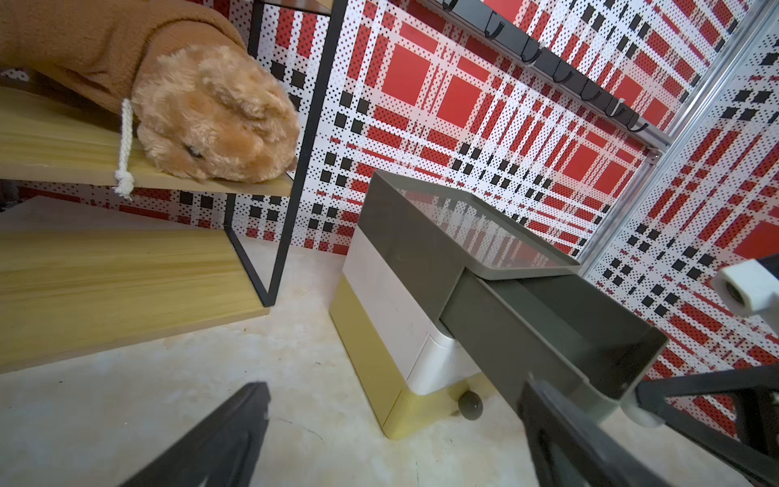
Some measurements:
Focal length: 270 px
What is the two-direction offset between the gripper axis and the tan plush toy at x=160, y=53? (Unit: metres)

left: 0.165 m, up: 0.112 m

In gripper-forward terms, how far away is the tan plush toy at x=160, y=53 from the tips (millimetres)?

about 167 mm

